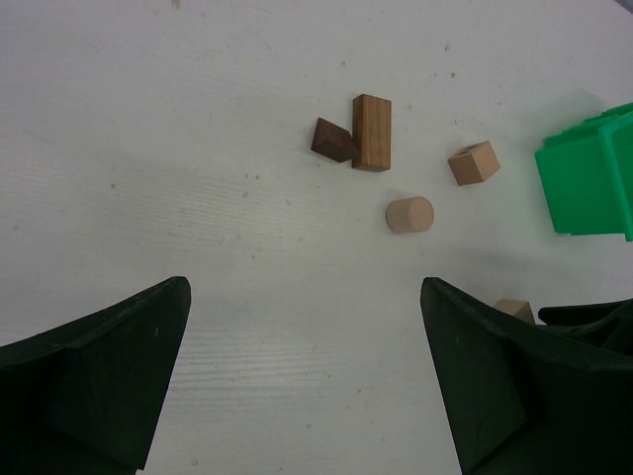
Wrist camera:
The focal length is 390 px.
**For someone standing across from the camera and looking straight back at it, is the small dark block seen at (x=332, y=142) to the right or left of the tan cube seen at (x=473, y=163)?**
Right.

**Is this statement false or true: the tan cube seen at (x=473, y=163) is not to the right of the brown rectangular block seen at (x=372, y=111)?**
False.

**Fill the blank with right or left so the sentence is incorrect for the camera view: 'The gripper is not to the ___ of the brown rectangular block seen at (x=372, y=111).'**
Left.

